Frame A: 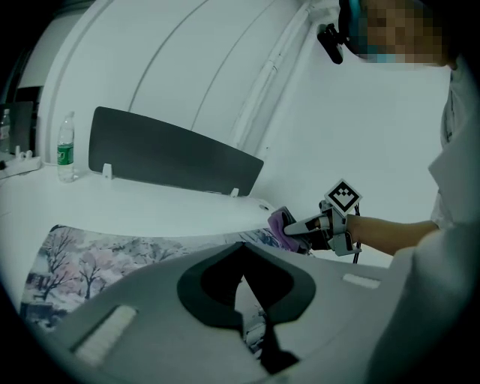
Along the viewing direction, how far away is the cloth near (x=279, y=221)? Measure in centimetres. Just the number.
26.4
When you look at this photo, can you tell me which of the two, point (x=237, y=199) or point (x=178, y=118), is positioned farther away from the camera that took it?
point (x=237, y=199)
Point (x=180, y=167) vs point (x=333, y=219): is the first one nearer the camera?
no
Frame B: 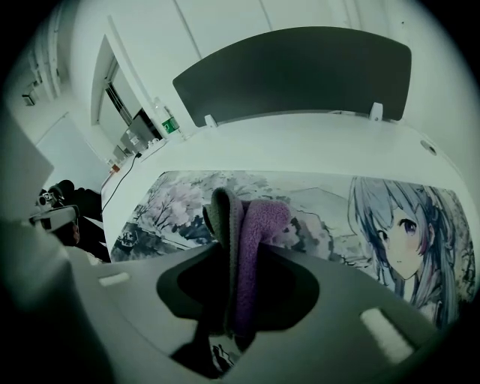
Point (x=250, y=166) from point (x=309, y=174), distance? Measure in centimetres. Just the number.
10.1
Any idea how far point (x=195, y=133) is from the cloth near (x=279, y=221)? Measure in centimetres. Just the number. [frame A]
42.0
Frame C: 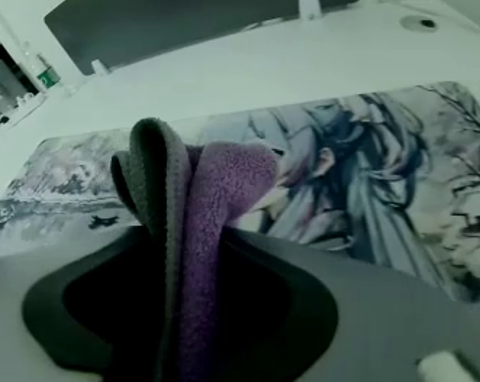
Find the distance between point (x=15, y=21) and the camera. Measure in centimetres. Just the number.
38.2
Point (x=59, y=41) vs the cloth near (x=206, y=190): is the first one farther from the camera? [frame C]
yes
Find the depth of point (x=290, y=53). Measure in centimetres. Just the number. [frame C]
32.0
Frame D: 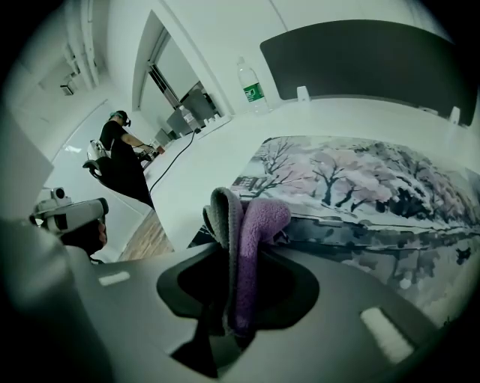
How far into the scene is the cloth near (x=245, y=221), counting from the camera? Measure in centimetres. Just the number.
9.5
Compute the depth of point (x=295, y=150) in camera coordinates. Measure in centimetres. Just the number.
18.6
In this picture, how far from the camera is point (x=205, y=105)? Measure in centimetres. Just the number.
59.8
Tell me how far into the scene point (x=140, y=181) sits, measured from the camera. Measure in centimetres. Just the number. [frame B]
36.7
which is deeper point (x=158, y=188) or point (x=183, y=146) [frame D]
point (x=183, y=146)
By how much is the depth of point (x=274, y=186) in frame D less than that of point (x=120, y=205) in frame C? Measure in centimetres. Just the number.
8.9
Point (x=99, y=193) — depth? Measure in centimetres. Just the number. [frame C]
26.3
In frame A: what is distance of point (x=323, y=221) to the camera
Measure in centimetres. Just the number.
21.2
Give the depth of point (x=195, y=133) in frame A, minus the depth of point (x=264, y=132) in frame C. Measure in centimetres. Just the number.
14.4
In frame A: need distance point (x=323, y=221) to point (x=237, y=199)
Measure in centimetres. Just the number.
48.5
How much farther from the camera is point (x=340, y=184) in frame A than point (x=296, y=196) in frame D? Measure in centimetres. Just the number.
7.5
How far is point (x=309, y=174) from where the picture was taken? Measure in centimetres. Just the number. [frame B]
15.3
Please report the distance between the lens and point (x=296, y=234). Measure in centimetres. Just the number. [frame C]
19.0
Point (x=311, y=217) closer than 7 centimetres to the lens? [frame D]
no
